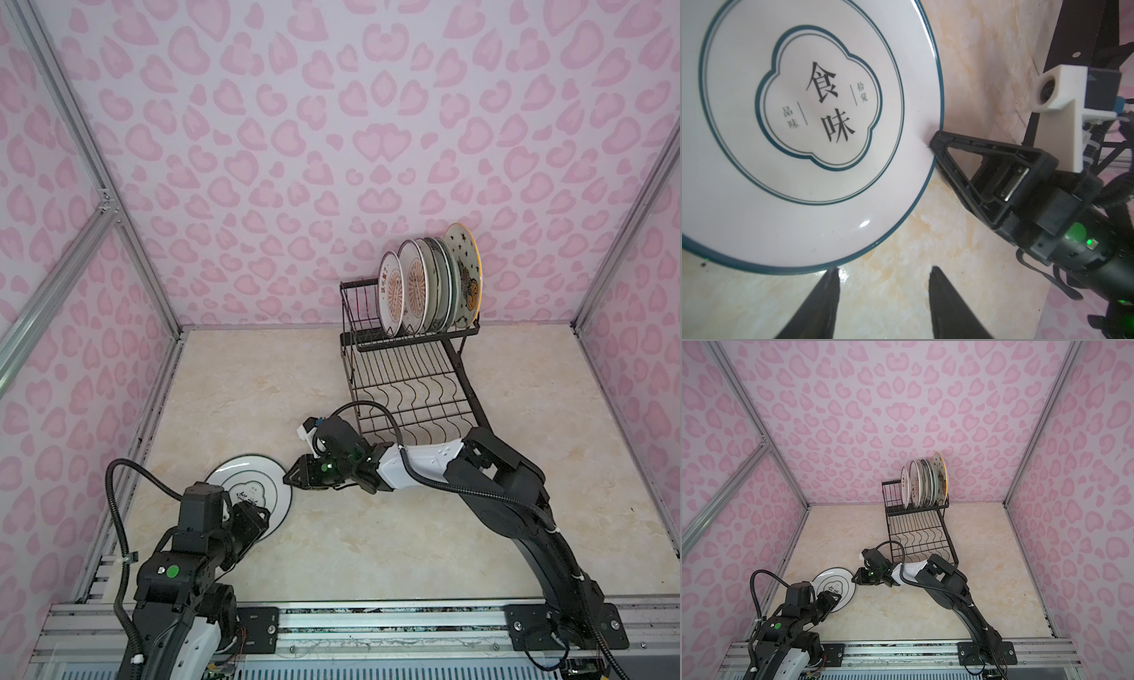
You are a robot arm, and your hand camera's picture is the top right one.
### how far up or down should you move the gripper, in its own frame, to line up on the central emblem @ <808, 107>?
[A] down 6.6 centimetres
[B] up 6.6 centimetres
[B]

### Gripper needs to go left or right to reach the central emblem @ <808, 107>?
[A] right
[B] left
[B]

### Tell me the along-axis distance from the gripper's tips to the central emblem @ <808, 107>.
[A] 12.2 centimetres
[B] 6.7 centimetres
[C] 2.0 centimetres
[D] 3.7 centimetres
[B]

